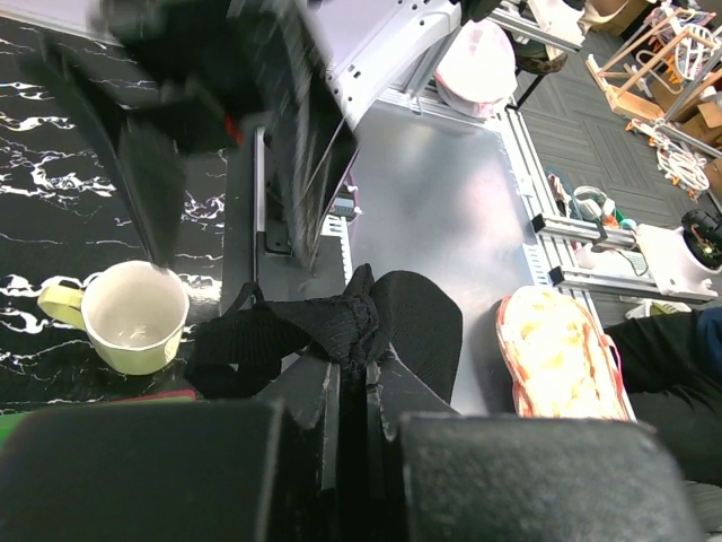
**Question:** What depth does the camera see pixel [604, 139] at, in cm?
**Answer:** ~285.7 centimetres

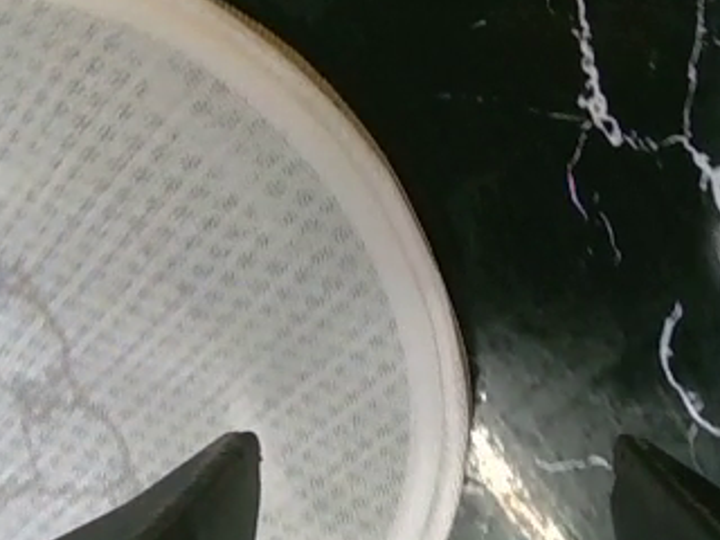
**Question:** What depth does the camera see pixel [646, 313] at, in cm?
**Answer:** ~15.0 centimetres

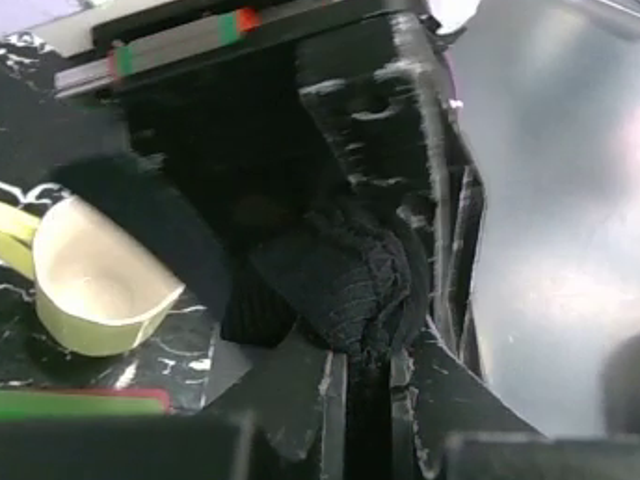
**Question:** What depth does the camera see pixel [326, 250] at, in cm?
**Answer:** ~12.5 centimetres

